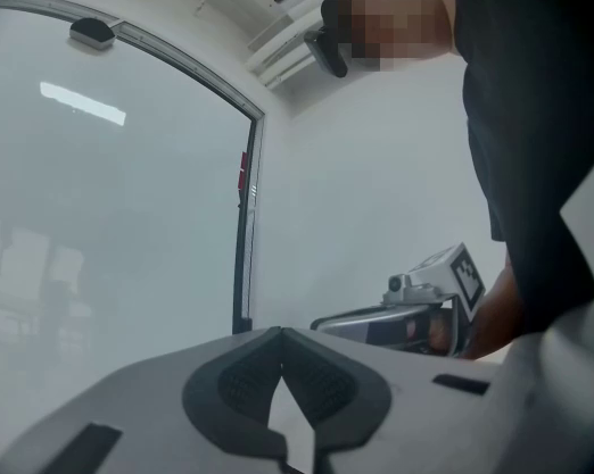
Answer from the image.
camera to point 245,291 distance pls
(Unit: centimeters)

about 67.1 centimeters

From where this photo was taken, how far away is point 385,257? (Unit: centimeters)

about 72.0 centimeters

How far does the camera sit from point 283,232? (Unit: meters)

about 0.942 meters

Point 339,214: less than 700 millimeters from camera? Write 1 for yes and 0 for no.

0

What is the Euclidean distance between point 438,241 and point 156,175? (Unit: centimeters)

about 92.8 centimeters

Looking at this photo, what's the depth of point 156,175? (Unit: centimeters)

about 23.1 centimeters

